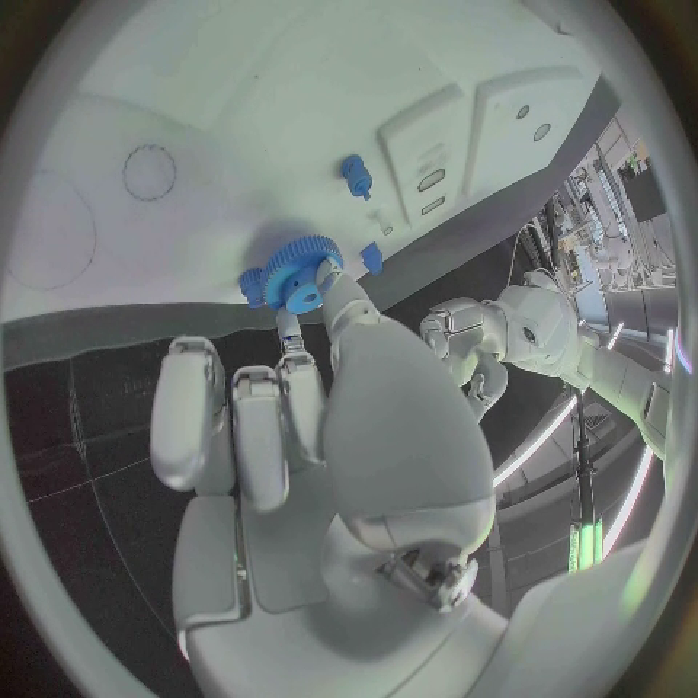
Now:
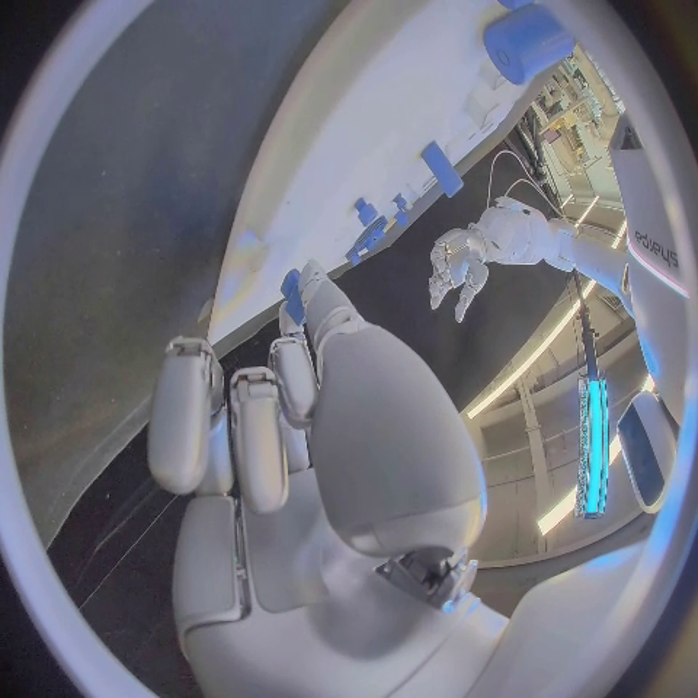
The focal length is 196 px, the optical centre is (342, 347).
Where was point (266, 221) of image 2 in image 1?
moved
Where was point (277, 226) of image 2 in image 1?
moved
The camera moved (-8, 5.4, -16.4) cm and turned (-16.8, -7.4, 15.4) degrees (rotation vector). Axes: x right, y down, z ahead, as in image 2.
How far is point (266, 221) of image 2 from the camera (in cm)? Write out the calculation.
In image 1: it moved, so can't triangulate
Estimated depth ≈ 7.6 cm
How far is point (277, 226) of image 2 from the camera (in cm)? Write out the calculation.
In image 1: it moved, so can't triangulate
Estimated depth ≈ 8.0 cm
